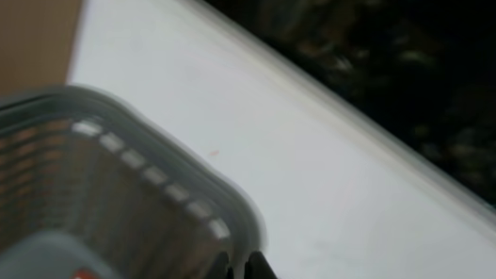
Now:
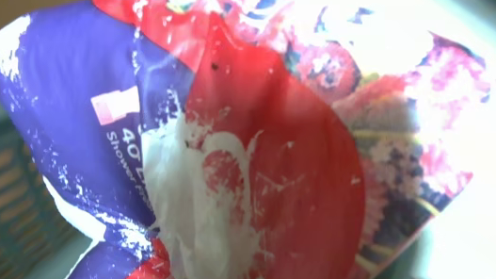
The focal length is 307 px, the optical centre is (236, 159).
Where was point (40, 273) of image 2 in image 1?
out of view
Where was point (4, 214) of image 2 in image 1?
out of view
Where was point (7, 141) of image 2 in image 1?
out of view
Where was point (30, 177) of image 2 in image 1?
out of view
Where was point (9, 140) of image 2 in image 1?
out of view
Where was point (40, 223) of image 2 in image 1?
out of view
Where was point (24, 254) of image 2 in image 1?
out of view
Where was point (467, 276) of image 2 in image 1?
out of view
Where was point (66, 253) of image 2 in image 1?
out of view
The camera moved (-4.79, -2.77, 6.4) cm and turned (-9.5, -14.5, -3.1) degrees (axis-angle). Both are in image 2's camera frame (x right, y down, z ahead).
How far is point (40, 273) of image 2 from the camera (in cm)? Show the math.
Same point in image 1: out of view, so can't triangulate
Estimated depth ≈ 35.4 cm
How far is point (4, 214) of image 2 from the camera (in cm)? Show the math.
Same point in image 1: out of view, so can't triangulate
Estimated depth ≈ 25.4 cm
